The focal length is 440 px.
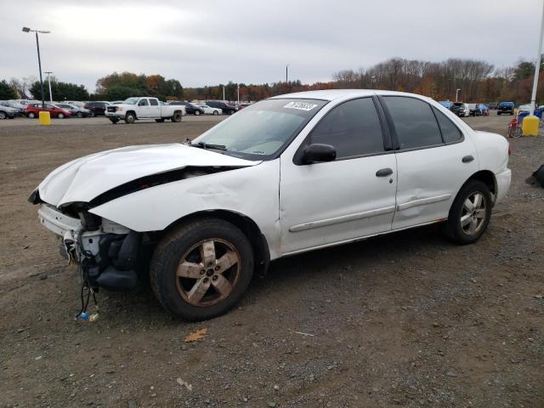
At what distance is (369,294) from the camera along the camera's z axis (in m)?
3.72

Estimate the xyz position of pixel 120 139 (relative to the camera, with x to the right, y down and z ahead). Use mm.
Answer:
(-5936, -2511, 17297)

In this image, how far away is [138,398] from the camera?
8.13 feet

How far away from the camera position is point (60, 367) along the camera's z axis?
9.04 feet

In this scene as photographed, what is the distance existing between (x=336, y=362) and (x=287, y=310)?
2.41ft

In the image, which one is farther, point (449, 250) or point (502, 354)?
point (449, 250)

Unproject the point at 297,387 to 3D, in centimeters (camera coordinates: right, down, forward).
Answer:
(15, 106, 257)

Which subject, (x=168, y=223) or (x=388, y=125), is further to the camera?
(x=388, y=125)

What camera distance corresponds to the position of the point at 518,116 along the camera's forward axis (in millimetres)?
21703

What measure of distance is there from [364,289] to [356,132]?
54.5 inches

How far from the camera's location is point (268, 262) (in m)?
3.50

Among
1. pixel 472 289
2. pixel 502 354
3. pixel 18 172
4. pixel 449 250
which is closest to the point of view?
pixel 502 354

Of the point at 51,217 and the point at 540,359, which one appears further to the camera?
the point at 51,217

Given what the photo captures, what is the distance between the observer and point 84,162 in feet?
11.6

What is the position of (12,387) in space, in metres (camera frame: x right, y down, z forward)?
(-1.51, 1.07, 2.57)

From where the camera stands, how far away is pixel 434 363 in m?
2.79

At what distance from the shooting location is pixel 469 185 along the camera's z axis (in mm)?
4648

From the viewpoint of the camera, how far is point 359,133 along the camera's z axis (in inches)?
155

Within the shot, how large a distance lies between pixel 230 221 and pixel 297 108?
4.24 ft

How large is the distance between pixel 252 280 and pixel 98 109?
146 feet

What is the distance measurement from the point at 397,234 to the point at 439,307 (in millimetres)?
1815

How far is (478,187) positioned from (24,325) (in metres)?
4.42

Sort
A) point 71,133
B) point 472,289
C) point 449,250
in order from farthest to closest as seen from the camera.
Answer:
point 71,133 → point 449,250 → point 472,289
